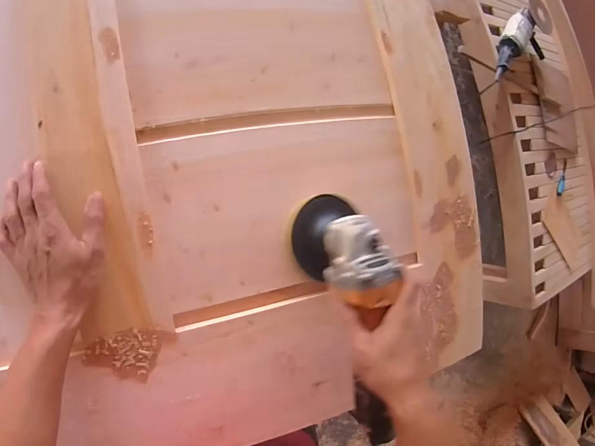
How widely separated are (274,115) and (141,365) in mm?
335

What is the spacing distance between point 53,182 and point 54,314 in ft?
0.466

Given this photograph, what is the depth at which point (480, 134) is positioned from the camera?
1.967m

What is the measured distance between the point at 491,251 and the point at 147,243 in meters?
2.155

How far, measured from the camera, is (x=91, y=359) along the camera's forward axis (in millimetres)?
381

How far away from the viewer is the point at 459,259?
597 mm

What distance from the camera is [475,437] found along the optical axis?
6.116 ft

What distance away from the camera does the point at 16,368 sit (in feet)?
0.927

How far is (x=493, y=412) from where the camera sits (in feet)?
6.576

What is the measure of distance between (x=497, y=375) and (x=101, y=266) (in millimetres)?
2314

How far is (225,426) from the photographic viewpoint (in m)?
0.441

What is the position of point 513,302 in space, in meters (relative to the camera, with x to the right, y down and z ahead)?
(0.966, 0.313, 1.561)

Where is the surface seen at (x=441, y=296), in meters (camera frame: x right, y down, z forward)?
(0.226, 0.107, 0.584)

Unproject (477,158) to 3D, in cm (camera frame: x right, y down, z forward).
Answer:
(98.3, -36.0, 200.1)

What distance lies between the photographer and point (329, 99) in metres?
0.514

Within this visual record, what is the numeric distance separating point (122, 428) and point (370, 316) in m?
0.314

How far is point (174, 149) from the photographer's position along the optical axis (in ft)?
1.404

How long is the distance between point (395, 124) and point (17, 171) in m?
0.487
